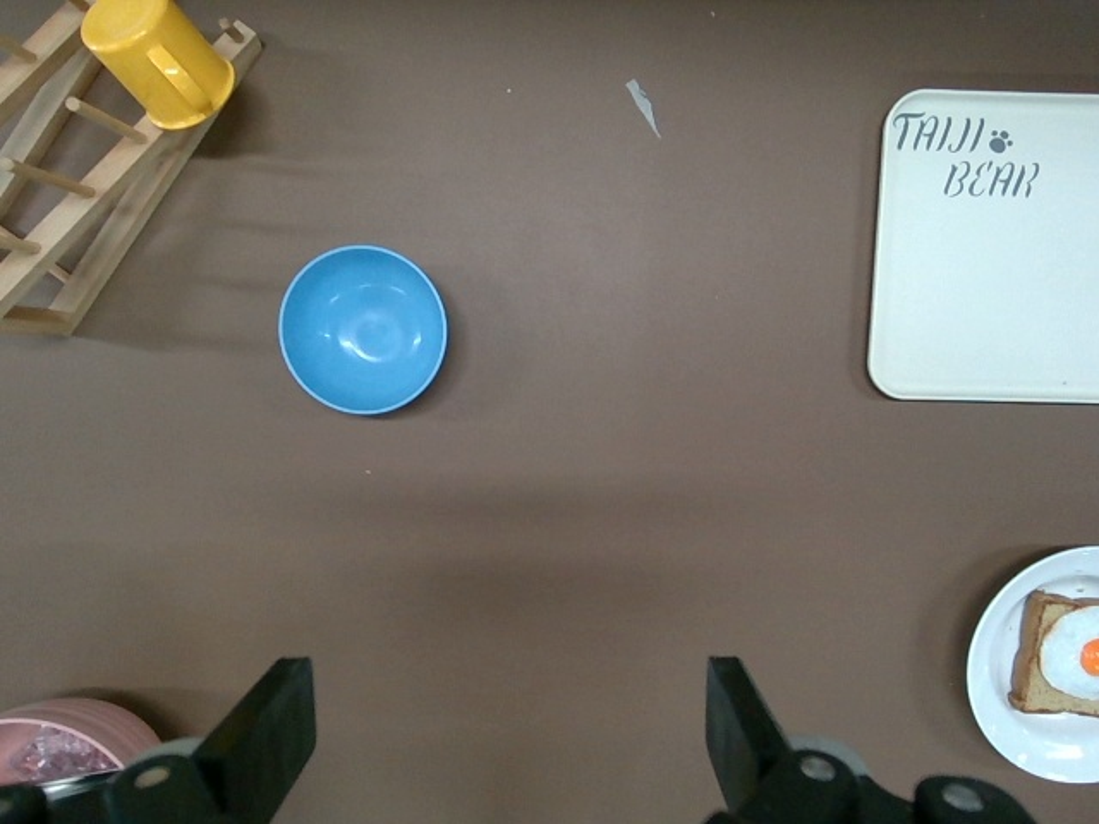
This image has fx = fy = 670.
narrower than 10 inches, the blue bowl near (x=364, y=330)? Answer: yes
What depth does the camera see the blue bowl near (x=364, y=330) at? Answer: 56.9 centimeters or so.
